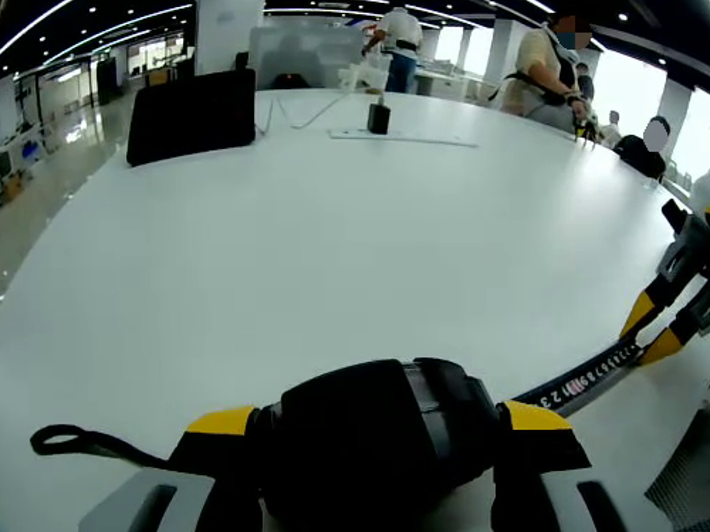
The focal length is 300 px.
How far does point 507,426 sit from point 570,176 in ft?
2.33

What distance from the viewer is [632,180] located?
2.546 ft

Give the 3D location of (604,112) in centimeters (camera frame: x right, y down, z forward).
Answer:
(436.5, -282.6, 346.2)

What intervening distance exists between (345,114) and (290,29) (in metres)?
0.68

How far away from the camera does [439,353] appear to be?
7.44 inches

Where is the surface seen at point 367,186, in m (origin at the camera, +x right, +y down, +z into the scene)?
(0.014, -0.098, 0.362)

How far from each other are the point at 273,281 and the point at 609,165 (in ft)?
4.46

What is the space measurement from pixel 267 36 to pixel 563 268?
4.109 ft

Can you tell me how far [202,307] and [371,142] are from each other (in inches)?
16.24

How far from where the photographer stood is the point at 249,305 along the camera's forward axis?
0.21 m

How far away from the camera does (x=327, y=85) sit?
1.05 metres

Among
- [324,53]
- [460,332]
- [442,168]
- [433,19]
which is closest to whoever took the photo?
[460,332]

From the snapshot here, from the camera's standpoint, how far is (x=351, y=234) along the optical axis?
0.28 metres

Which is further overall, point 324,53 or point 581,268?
point 324,53

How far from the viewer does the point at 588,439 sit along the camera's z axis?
13.1 cm

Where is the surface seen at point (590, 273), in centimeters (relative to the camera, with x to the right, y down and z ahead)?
(27.0, 0.8, 27.1)

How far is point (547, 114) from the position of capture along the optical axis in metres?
1.21

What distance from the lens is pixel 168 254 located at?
0.24 m

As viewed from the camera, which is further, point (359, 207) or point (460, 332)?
point (359, 207)

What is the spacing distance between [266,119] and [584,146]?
133.6 centimetres

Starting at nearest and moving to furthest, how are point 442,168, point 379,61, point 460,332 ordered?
point 460,332 < point 442,168 < point 379,61

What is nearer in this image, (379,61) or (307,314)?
(307,314)

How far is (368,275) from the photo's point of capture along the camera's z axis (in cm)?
24.1
